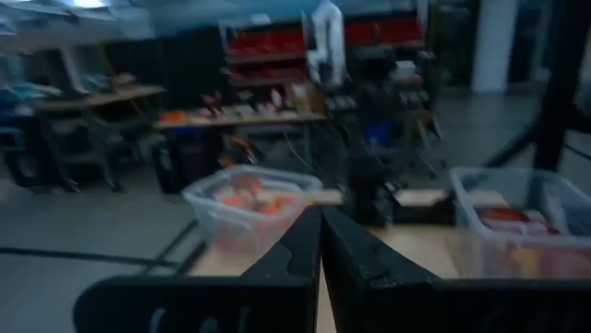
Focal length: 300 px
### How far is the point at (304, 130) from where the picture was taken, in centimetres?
Close to 314.9 cm.

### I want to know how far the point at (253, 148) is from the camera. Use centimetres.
That's 257.6 cm.

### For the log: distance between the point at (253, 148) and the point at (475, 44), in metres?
They're about 4.491 m apart.

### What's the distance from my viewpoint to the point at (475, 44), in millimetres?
The camera is 4923 mm from the point at (475, 44).

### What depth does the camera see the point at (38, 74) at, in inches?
It's roughly 169.5 in from the lens.

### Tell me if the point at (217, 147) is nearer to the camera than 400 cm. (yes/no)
yes

